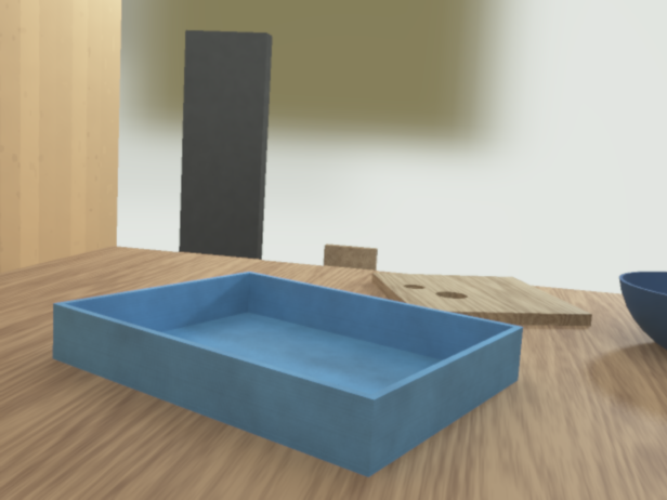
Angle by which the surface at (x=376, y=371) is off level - 0°
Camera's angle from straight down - 82°
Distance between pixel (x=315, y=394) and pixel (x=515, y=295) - 480 millimeters
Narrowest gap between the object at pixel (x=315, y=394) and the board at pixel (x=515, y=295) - 97 millimeters
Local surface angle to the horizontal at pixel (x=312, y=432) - 90°
